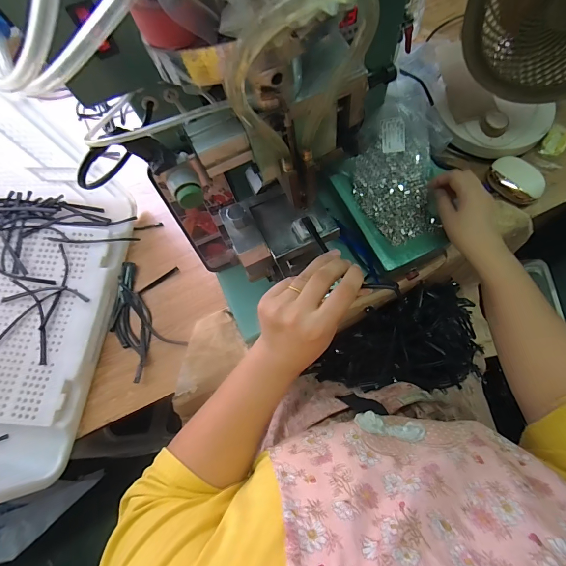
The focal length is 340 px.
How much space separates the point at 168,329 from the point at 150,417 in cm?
50.6

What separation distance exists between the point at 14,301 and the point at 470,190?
2.140 feet

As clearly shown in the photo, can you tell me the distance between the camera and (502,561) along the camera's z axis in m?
0.191

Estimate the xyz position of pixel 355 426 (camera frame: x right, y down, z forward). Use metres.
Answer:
(0.071, 0.138, 0.313)

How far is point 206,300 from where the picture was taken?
1.760 feet

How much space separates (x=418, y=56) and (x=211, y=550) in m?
0.758

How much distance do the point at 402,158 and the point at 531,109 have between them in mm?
258

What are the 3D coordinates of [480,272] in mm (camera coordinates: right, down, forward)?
(239, -12, 384)

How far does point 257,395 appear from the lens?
0.328m

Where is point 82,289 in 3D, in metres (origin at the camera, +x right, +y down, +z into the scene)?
(-0.290, 0.011, 0.520)

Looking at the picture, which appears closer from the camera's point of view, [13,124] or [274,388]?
[274,388]

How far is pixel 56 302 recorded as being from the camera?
1.708 feet

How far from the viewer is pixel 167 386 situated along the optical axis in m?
0.502

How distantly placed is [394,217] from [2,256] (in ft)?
1.958

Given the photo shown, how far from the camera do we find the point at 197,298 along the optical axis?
537 millimetres

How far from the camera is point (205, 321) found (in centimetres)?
50.2

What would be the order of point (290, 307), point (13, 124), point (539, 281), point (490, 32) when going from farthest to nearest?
point (539, 281) > point (13, 124) > point (490, 32) > point (290, 307)

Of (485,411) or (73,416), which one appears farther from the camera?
(485,411)

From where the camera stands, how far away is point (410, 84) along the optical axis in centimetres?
54.4

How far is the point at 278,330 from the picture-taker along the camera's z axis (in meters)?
0.284

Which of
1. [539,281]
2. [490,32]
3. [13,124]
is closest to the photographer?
[490,32]

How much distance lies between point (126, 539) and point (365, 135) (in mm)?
520

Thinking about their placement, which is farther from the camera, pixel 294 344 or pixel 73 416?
pixel 73 416
